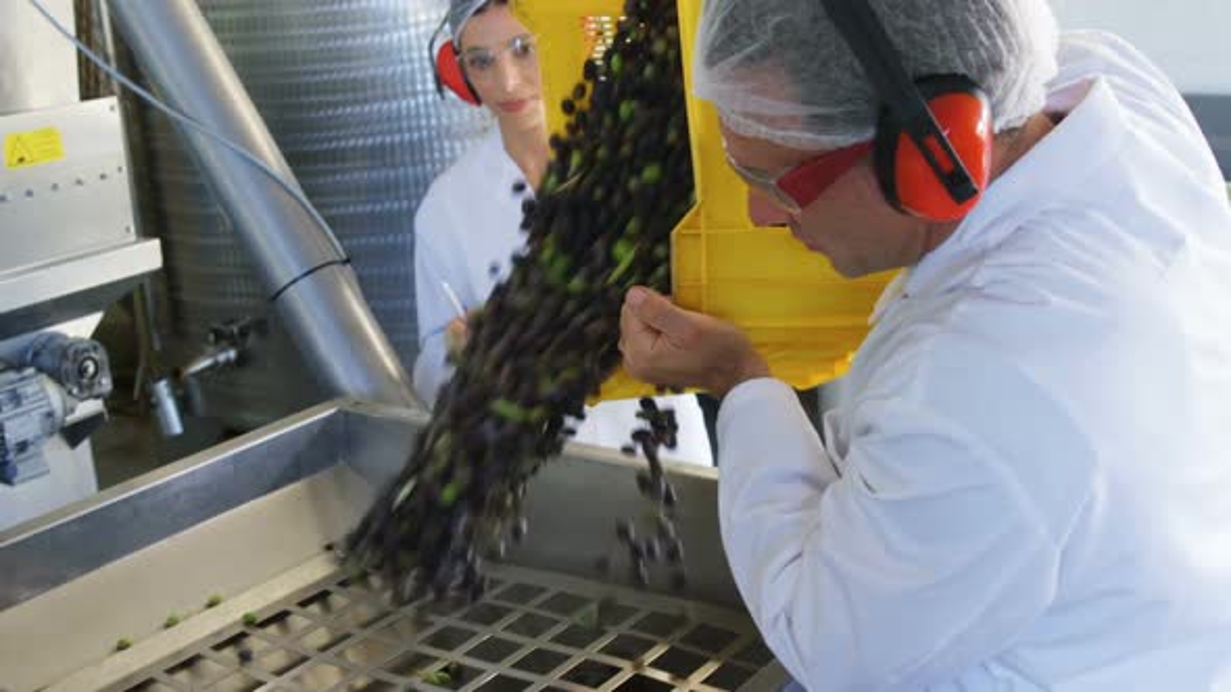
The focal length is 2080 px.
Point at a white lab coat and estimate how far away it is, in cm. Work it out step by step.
Pixel: (478, 265)
Endpoints: (428, 190), (691, 461)
Size in pixels = √((691 − 428)² + (461 − 190)²) = 378 px
Physical size ≈ 48.4 cm
Depth = focal length × physical size / size in pixels = 2080 × 48.4 / 378 = 266.3 cm
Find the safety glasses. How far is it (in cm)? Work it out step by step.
Pixel: (802, 176)
Endpoints: (750, 186), (871, 151)
Size in pixels = √((871 − 750)² + (186 − 151)²) = 126 px
Physical size ≈ 9.5 cm
Depth = focal length × physical size / size in pixels = 2080 × 9.5 / 126 = 156.8 cm
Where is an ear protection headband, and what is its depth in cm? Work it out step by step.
Pixel: (449, 69)
Endpoints: (432, 34), (472, 105)
Size in pixels = √((472 − 432)² + (105 − 34)²) = 81 px
Physical size ≈ 9.8 cm
Depth = focal length × physical size / size in pixels = 2080 × 9.8 / 81 = 251.7 cm
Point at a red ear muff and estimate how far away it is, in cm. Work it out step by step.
Pixel: (914, 165)
Endpoints: (908, 211), (971, 82)
Size in pixels = √((971 − 908)² + (211 − 82)²) = 144 px
Physical size ≈ 10.4 cm
Depth = focal length × physical size / size in pixels = 2080 × 10.4 / 144 = 150.2 cm
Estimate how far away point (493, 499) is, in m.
1.923
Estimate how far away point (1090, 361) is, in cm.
149.5
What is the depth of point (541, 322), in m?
1.893
